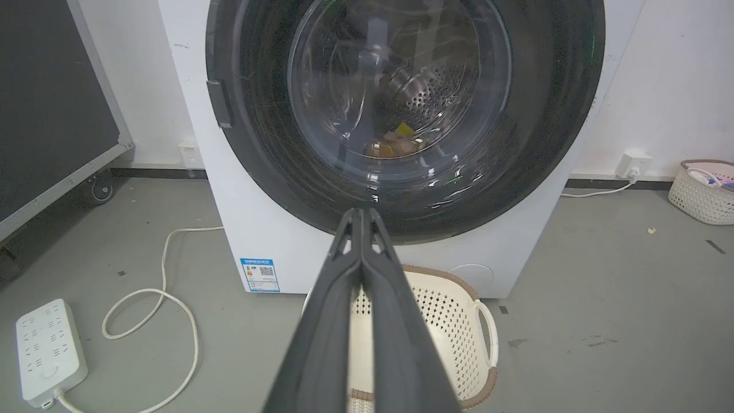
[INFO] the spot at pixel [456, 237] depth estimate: 54 cm
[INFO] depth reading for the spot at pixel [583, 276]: 75 cm
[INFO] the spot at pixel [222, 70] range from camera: 36 cm
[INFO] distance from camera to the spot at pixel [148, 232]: 87 cm
